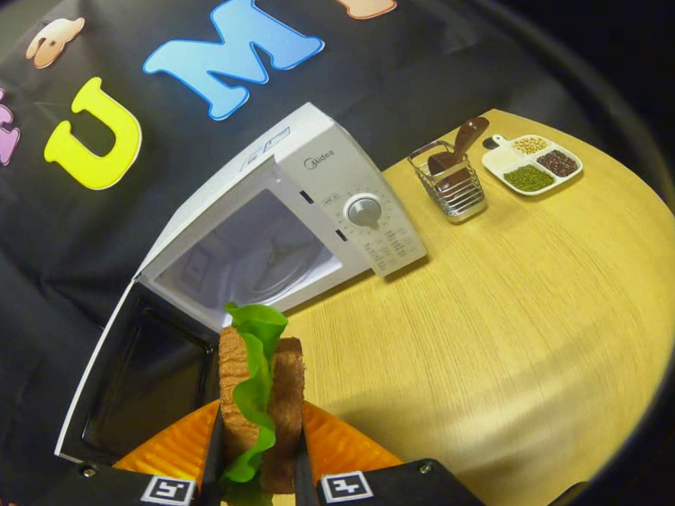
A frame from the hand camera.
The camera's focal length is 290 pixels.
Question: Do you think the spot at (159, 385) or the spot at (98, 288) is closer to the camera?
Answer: The spot at (159, 385)

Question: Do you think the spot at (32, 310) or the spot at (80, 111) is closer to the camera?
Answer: The spot at (80, 111)

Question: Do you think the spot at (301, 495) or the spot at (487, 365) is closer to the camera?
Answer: The spot at (301, 495)

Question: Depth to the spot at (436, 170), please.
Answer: 15.9 inches

